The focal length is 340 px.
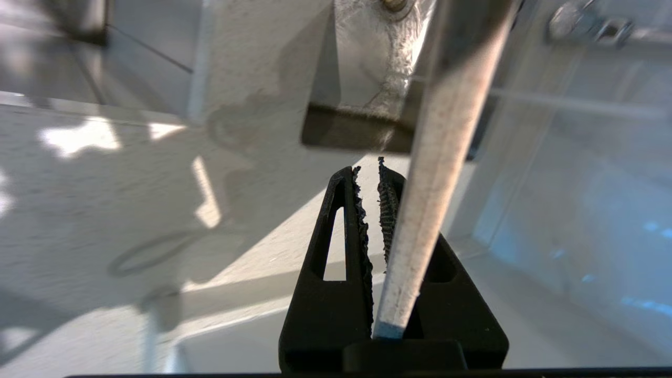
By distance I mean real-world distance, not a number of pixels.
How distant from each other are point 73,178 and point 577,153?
2.352ft

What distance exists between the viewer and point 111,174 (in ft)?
0.84

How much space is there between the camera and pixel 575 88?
1.924ft

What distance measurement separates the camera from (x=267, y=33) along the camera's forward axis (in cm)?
28.6

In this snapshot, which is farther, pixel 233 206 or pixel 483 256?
pixel 483 256

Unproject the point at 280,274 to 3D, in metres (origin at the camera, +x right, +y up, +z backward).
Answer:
(-0.068, -0.103, -0.412)

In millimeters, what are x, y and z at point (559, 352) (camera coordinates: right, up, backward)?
(311, -224, -461)

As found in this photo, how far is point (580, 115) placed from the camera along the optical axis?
58.8 centimetres

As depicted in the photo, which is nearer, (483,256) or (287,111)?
(287,111)

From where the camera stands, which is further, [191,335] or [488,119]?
[488,119]

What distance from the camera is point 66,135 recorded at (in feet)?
0.75

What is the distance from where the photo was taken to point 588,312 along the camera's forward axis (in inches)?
22.97

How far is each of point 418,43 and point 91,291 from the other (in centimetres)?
66.9

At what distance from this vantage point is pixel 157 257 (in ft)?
1.01

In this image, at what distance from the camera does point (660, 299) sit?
52.5cm

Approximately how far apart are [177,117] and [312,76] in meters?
0.13

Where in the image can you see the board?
(446, 132)

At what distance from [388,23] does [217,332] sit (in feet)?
1.90
